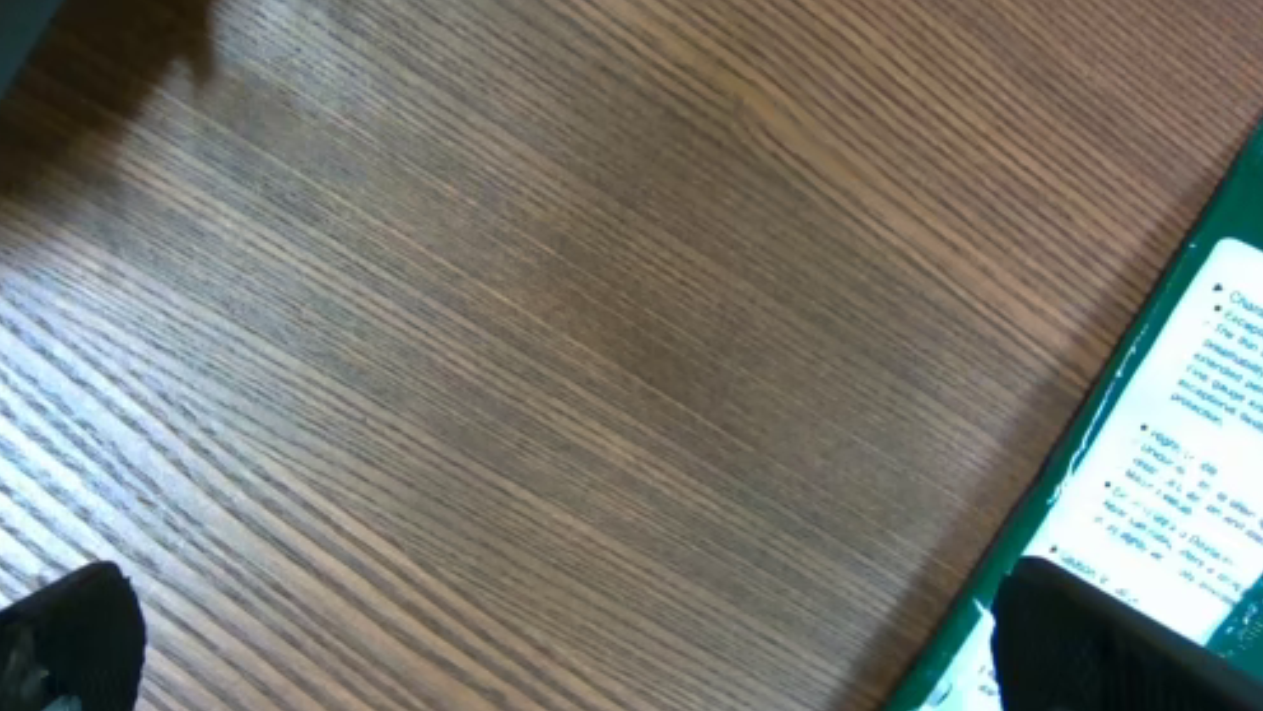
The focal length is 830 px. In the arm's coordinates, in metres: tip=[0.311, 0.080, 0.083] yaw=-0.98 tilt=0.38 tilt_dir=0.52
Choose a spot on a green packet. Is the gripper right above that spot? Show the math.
Green packet: at (1200, 503)
Where the gripper would land: (558, 432)
Error right in the image: about 0.144 m
Error up in the image: about -0.012 m
Image right, in the arm's axes = (cos(yaw), sin(yaw)) = (cos(-0.98), sin(-0.98)) = (0.557, -0.830)
Image up, in the arm's axes = (-sin(yaw), cos(yaw)) = (0.830, 0.557)
Move = error right * image right + error up * image up = 0.144 * (0.557, -0.830) + (-0.012) * (0.830, 0.557) = (0.070, -0.126) m
Goal = tip + move = (0.311, 0.080) + (0.070, -0.126) = (0.381, -0.046) m
Length of the move = sqrt(0.070^2 + (-0.126)^2) = 0.144 m
Lined up (within 0.02 m)? 0.144 >= 0.02, so no
